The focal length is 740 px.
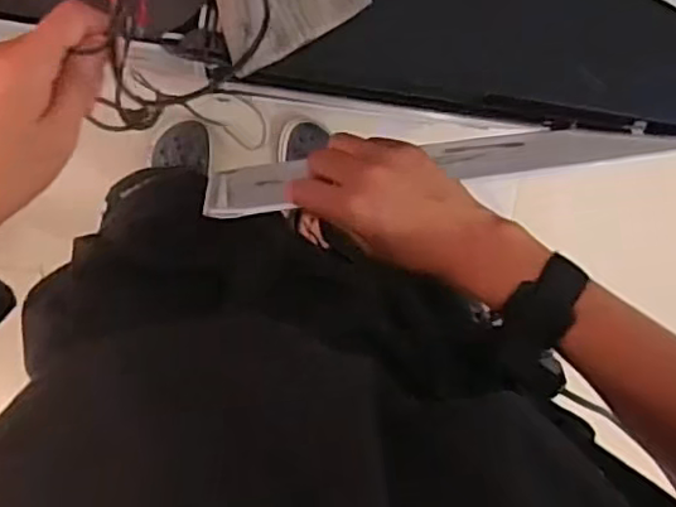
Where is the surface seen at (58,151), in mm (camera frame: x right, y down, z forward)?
(-138, -52, 361)

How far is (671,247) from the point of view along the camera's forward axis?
180.5cm

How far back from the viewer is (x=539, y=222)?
6.275ft

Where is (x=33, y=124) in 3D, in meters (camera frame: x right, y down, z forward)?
(-0.146, -0.064, 0.348)

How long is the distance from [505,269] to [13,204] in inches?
11.02

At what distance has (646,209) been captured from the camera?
1776mm

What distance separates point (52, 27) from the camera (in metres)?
0.342

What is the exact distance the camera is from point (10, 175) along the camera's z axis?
0.349 m

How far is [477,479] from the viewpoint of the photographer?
0.397m

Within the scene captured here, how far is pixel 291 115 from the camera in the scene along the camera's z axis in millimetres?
1366

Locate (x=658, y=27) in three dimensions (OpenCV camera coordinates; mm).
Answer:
(235, -167, 523)

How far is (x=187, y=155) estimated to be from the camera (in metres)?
1.381

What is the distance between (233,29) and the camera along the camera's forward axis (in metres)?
0.443
